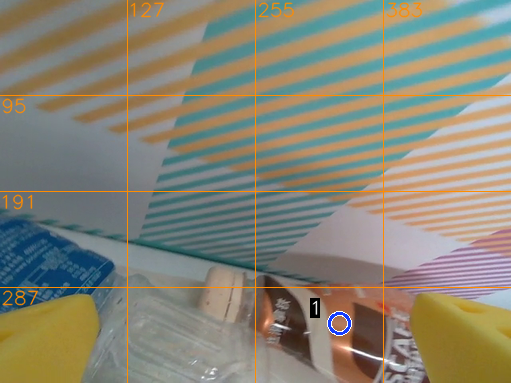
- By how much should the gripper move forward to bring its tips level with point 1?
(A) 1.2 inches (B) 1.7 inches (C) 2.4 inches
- B
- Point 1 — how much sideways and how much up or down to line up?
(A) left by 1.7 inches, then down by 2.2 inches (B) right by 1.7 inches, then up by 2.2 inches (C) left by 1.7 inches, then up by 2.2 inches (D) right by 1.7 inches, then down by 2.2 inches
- D
